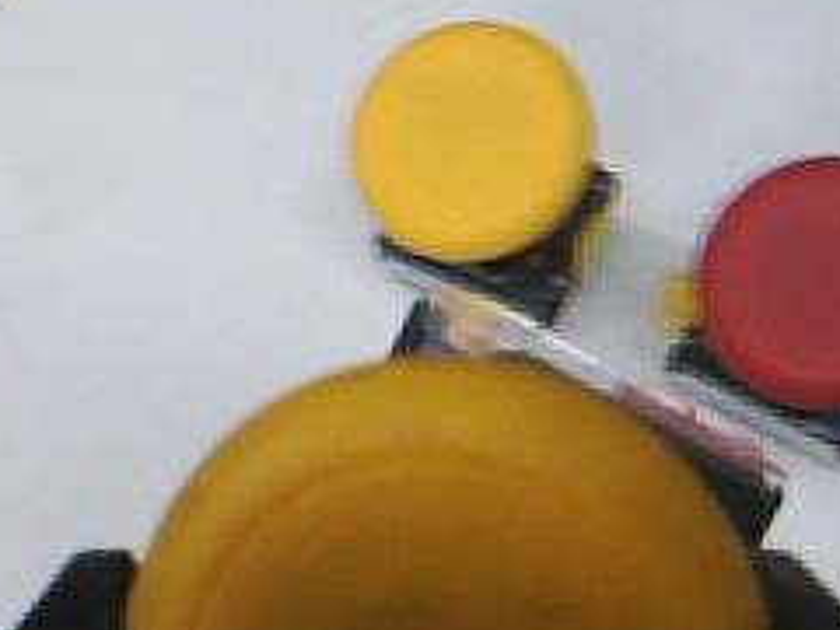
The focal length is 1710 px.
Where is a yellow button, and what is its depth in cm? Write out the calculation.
Position in the image: (470, 134)
Edge pixels: (355, 141), (593, 141)
Size in the image = 593 - 355 = 238 px
True size ≈ 3.7 cm
Distance = focal length * true size / size in the image = 1710 * 3.7 / 238 = 26.6 cm
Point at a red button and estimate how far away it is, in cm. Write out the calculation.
Position in the image: (827, 260)
Edge pixels: (827, 159), (827, 407)
Size in the image = 407 - 159 = 248 px
True size ≈ 3.7 cm
Distance = focal length * true size / size in the image = 1710 * 3.7 / 248 = 25.5 cm
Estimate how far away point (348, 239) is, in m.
0.341
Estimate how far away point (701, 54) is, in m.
0.340
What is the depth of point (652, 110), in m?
0.339
